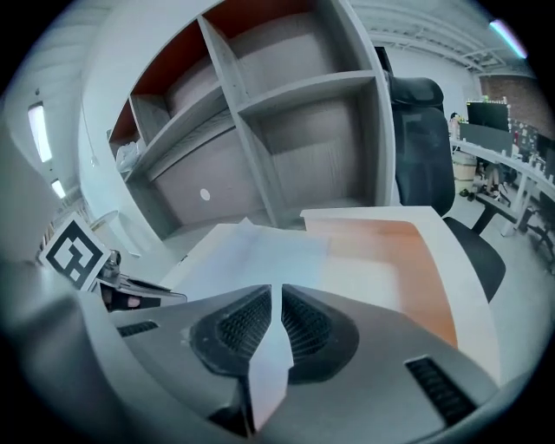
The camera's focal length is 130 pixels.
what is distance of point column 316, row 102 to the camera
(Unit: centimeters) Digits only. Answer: 24.3
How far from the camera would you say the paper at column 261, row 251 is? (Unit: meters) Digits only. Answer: 0.268
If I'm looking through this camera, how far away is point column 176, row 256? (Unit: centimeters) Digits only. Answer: 36.4
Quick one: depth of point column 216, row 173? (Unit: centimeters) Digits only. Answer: 41.6
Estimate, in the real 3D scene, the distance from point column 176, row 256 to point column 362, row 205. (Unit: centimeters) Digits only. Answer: 58.2
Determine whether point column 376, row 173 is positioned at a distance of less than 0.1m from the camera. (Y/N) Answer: N.
